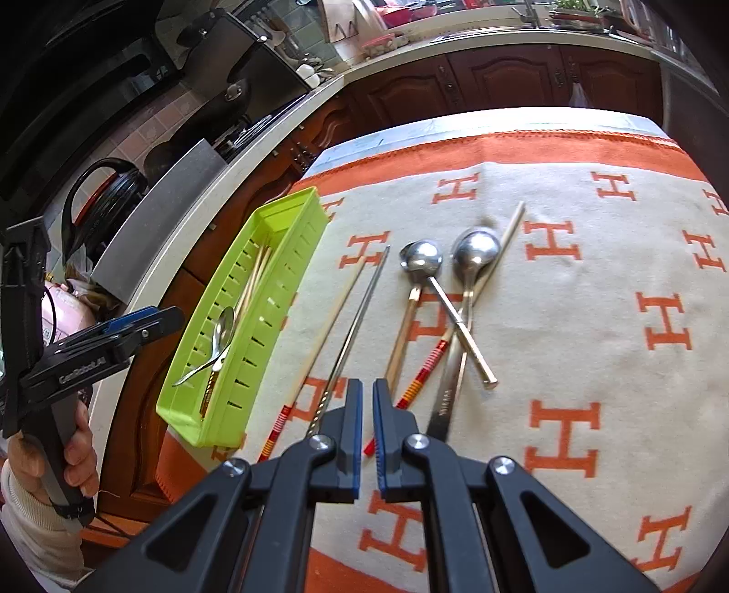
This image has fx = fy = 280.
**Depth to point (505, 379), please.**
15.0 cm.

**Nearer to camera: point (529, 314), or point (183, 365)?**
Point (529, 314).

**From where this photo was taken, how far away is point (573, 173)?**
19.7 cm.

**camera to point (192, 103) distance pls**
72.1 cm.

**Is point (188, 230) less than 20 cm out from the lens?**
Nope.

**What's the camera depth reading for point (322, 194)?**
37.9 cm.

